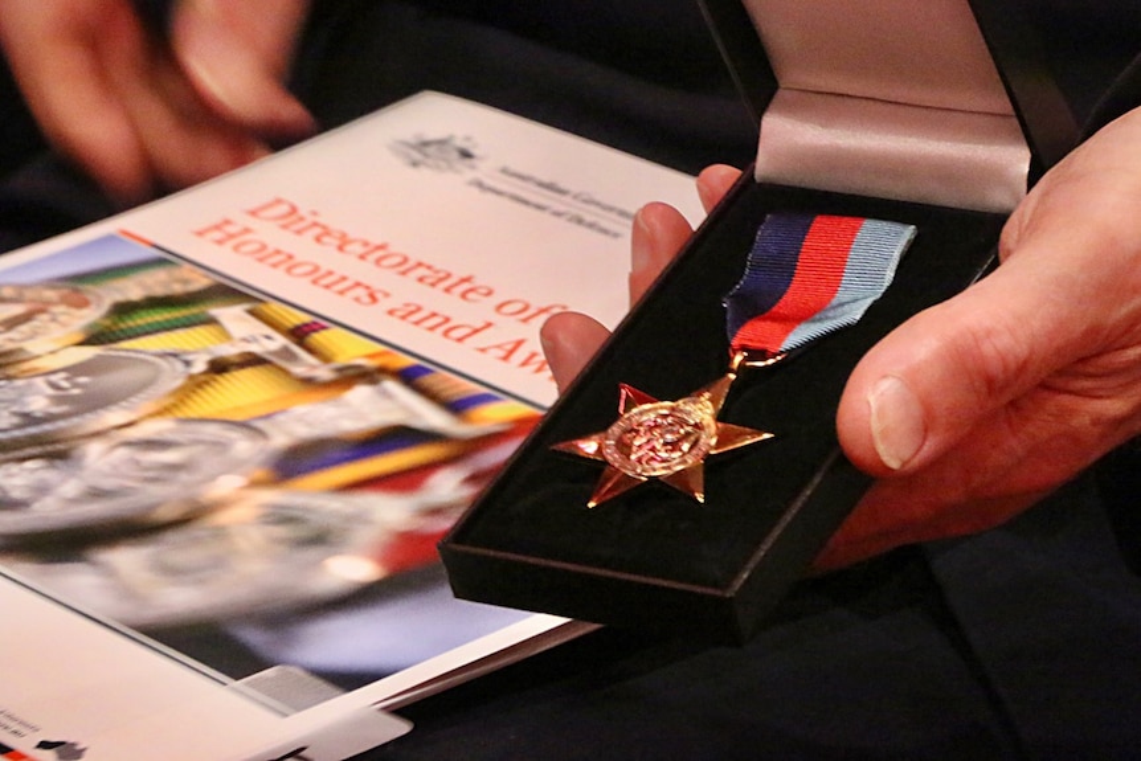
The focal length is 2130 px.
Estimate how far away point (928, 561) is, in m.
0.49
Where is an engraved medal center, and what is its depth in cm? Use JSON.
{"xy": [661, 437], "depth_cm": 41.4}
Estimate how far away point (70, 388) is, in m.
0.52
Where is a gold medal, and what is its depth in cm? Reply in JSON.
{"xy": [760, 334], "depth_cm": 44.0}
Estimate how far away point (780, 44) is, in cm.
49.3
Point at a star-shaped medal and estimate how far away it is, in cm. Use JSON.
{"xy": [662, 441], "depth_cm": 41.3}
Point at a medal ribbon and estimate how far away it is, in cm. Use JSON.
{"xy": [810, 278], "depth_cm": 45.7}
